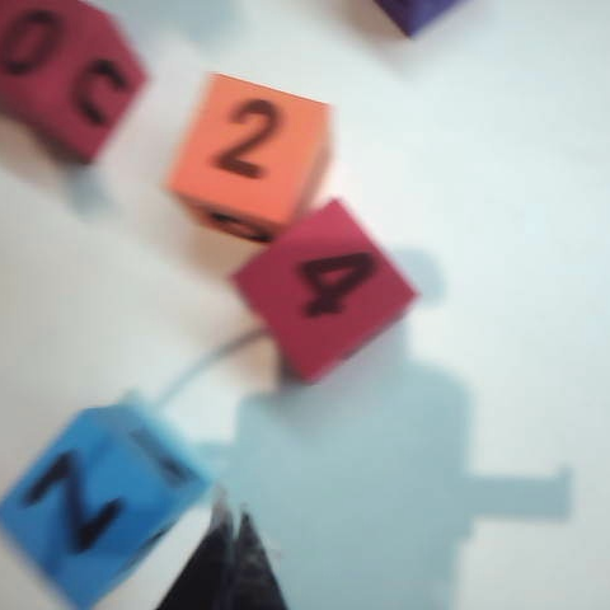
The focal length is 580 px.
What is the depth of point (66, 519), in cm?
20.3
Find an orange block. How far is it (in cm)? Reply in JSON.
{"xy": [249, 153], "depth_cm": 22.2}
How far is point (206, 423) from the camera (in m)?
0.254
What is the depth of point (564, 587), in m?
0.227
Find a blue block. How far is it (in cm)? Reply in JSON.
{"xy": [97, 502], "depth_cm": 20.3}
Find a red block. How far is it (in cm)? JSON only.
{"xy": [325, 286], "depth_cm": 20.9}
